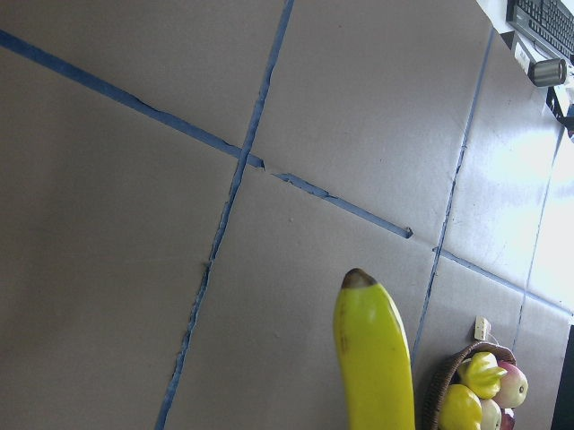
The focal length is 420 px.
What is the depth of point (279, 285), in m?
0.444
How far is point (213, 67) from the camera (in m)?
0.370
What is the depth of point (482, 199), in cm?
73.7
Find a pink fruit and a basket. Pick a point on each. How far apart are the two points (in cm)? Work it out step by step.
Pink fruit: pixel (511, 396), depth ~ 69.8 cm
Basket: pixel (445, 372), depth ~ 64.2 cm
Gap across the image ~ 14.7 cm
Depth gap = 69.8 - 64.2 = 5.6 cm
Distance = sqrt(gap across the image**2 + depth gap**2) = sqrt(14.7**2 + 5.6**2) = 15.7 cm
